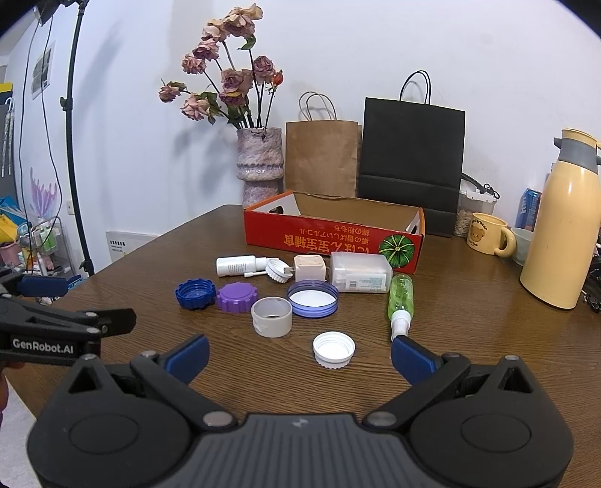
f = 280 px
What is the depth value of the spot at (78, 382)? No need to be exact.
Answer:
Around 6 cm.
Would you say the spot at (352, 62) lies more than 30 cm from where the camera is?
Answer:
Yes.
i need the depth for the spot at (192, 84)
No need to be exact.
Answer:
Around 76 cm.
